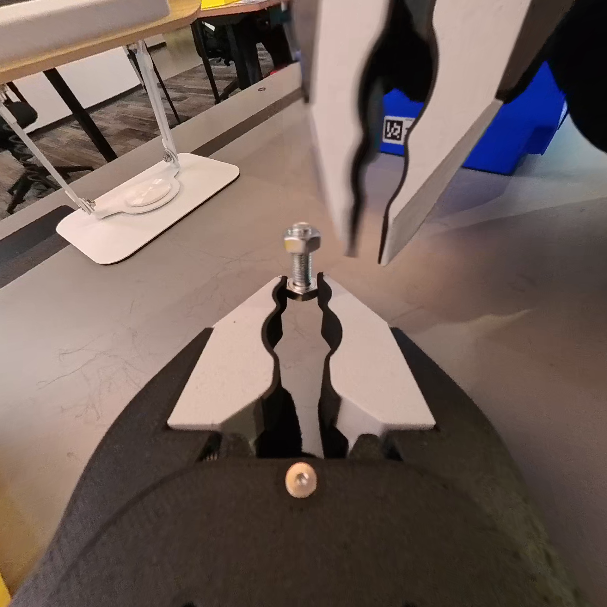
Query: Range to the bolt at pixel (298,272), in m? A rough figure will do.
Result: 0.12 m
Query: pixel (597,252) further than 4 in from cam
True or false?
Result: True
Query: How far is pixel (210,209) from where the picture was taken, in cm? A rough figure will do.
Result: 33 cm
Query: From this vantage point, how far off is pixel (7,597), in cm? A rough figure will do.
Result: 13 cm
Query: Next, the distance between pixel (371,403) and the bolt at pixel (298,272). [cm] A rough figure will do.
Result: 7 cm
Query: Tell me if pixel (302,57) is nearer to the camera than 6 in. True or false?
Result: True
